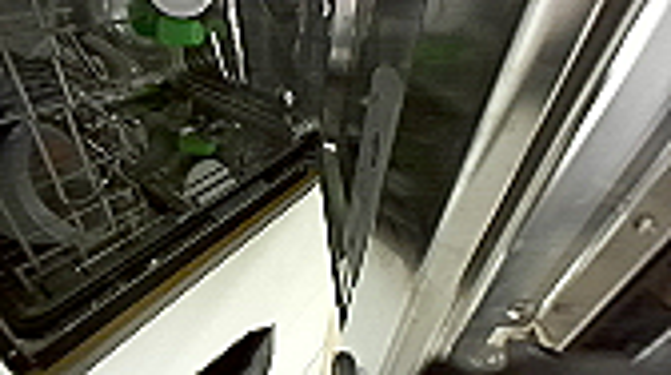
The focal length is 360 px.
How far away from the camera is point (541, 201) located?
153mm

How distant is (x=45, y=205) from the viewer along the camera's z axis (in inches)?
17.27

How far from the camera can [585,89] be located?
120 mm

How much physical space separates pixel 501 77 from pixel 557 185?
54 millimetres

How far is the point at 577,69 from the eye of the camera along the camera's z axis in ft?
0.380

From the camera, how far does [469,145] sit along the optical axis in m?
0.144

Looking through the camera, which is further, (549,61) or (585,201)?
(585,201)

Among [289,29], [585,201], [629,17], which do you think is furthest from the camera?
[289,29]

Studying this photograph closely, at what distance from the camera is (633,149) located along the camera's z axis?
136mm

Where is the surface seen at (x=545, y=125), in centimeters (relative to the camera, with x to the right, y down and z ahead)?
(7.6, -2.2, 13.1)

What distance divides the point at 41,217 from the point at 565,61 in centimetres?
52.3

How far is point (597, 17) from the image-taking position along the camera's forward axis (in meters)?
0.107

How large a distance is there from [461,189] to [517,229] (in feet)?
0.111

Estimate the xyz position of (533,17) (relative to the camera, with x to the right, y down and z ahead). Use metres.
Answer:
(0.061, -0.052, 0.110)

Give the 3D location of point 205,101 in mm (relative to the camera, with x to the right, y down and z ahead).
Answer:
(-323, -215, 905)

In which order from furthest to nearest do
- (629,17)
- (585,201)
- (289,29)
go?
(289,29), (585,201), (629,17)

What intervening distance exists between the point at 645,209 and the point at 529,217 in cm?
4.7

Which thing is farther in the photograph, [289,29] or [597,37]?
[289,29]

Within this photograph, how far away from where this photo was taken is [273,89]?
85.3 centimetres

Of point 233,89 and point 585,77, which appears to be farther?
point 233,89

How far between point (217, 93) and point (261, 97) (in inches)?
4.94

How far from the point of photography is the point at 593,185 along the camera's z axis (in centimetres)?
14.7
